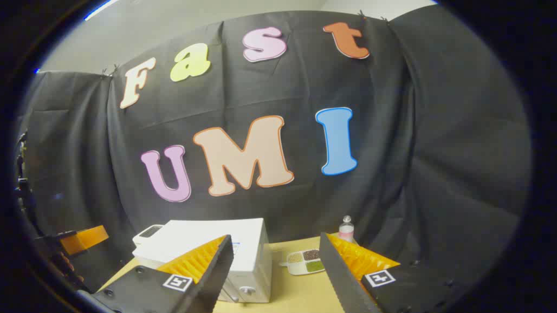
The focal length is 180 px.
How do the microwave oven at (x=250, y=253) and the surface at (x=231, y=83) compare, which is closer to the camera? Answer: microwave oven at (x=250, y=253)
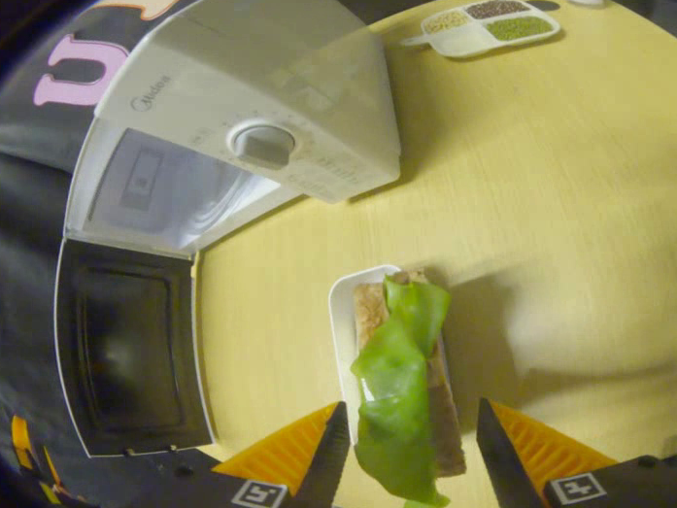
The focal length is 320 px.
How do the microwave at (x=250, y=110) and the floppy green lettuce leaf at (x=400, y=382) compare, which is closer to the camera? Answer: floppy green lettuce leaf
